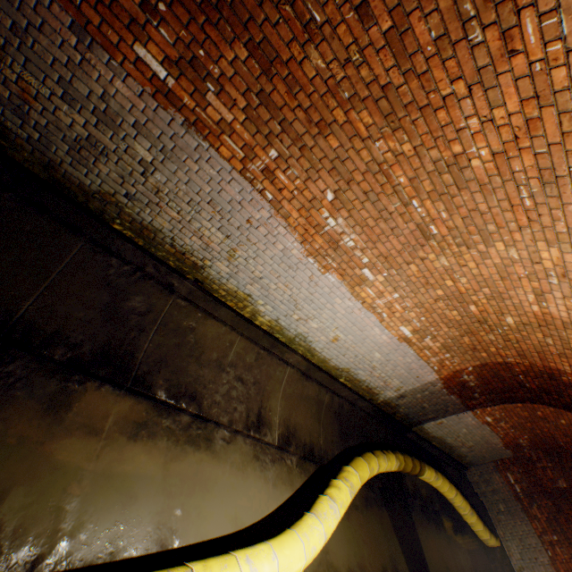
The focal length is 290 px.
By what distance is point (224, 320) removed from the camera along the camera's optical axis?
181 inches

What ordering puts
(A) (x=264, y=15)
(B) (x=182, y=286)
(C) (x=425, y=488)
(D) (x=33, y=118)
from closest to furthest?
(A) (x=264, y=15) < (D) (x=33, y=118) < (B) (x=182, y=286) < (C) (x=425, y=488)

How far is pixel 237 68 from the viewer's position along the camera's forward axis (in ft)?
8.25

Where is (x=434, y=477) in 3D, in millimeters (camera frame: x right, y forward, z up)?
(3919, 7531, -5048)

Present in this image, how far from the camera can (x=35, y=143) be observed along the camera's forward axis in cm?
292

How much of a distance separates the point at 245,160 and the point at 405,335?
4023 mm

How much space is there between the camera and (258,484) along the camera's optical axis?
160 inches

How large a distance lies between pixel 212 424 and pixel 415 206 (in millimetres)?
3845

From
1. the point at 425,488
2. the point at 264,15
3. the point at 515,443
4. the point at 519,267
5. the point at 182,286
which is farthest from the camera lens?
the point at 515,443

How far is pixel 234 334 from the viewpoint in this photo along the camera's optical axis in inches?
183

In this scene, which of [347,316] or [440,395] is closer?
[347,316]

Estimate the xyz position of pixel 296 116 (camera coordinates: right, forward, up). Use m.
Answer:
(0.10, 2.75, 1.63)

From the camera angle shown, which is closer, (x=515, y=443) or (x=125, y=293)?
(x=125, y=293)

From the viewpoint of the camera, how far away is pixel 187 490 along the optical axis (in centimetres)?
329

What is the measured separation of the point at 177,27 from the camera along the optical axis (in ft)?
7.68

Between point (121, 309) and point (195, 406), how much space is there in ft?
5.16

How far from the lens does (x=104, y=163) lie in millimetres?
3066

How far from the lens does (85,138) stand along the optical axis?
2.90 metres

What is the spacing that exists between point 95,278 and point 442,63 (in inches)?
158

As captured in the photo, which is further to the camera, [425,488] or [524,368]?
[425,488]

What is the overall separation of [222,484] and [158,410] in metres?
1.26

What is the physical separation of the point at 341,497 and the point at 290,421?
4.43 ft

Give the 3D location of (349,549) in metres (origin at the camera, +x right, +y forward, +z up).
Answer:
(1.04, 4.74, -4.36)
